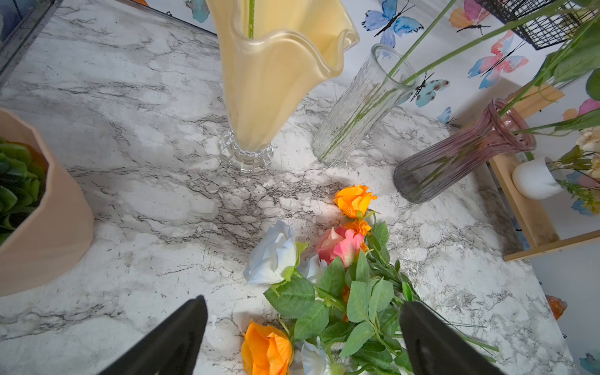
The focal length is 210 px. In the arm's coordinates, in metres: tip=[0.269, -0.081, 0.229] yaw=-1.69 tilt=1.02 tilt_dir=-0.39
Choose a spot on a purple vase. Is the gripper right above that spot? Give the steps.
Purple vase: pixel (461, 153)
Going straight down, the gripper lands at: (236, 312)
Offset right in the picture ≈ 0.327 m
Offset up in the picture ≈ 0.227 m
Picture right, in the arm's axes = (cos(yaw), sin(yaw)) = (cos(-1.69), sin(-1.69)) = (-0.119, -0.993)
Picture up, in the arm's axes = (-sin(yaw), cos(yaw)) = (0.993, -0.119)
Move = offset right × picture right + offset up × picture up = 0.327 × (-0.119, -0.993) + 0.227 × (0.993, -0.119) = (0.186, -0.352) m
Target = tip + move = (0.269, -0.081) + (0.186, -0.352) = (0.455, -0.433) m
Distance to move = √(0.186² + (-0.352)²) = 0.398 m
Lined up (within 0.02 m)? 0.398 ≥ 0.02, so no
